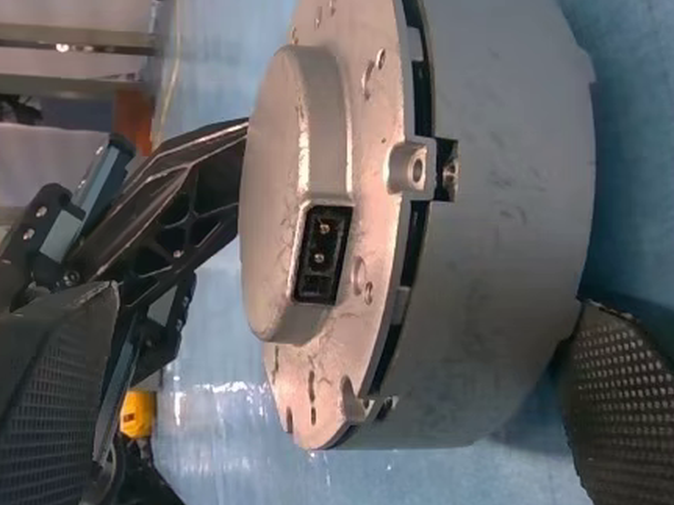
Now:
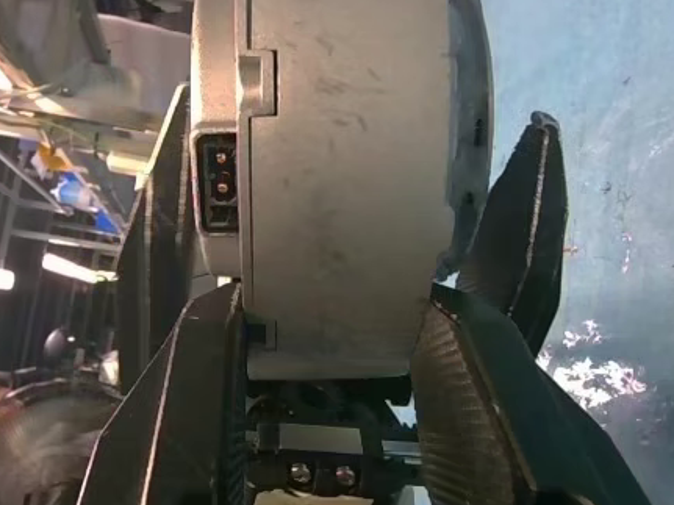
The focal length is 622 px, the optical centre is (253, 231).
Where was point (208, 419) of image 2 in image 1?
on the gripper
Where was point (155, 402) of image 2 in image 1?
on the gripper
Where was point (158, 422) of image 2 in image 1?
on the gripper
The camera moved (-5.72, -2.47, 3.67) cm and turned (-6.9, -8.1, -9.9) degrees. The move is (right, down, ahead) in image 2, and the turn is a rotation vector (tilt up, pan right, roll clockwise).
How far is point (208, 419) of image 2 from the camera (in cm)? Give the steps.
Same point in image 1: it moves with the camera, so can't triangulate
Depth by eye ≈ 6.6 cm
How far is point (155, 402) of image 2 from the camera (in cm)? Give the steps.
Same point in image 1: it moves with the camera, so can't triangulate
Depth by eye ≈ 6.9 cm
